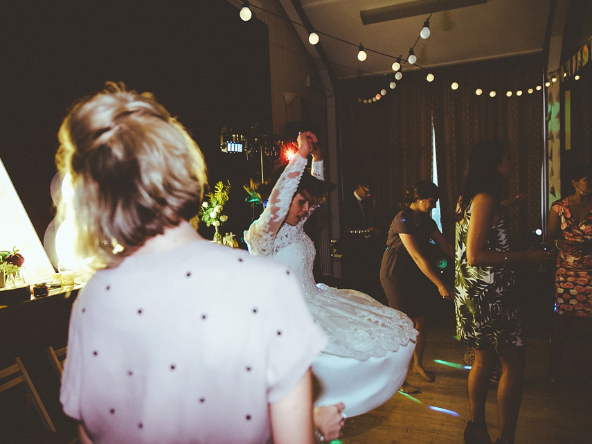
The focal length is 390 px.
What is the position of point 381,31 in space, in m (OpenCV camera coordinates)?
(1.56, -3.48, 7.12)

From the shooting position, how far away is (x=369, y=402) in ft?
5.55

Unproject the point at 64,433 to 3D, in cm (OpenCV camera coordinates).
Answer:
(-162, 148, 275)

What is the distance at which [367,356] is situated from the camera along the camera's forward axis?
1664 millimetres

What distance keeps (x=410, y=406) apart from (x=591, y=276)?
1.71 m

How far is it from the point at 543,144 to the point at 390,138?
2.83m

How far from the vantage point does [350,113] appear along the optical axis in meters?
8.55

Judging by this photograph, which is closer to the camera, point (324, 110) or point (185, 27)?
point (185, 27)

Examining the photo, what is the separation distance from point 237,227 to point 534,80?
620 cm

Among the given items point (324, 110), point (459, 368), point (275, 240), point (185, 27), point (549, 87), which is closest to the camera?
point (275, 240)

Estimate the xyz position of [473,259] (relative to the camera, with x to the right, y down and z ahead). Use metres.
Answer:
(0.98, 0.21, 2.14)

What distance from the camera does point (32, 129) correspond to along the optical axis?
274 cm

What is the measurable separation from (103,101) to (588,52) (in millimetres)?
5108

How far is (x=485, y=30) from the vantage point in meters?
6.88

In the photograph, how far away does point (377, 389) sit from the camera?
1696 mm

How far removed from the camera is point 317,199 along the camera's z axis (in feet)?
7.17

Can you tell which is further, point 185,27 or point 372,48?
point 372,48

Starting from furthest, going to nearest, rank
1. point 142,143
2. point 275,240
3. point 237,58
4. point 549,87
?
1. point 549,87
2. point 237,58
3. point 275,240
4. point 142,143

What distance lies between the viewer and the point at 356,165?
8581mm

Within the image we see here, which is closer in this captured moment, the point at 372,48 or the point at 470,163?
the point at 470,163

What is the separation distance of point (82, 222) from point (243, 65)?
514 centimetres

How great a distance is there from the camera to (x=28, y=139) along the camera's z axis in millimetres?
2724

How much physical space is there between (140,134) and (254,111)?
16.8 feet
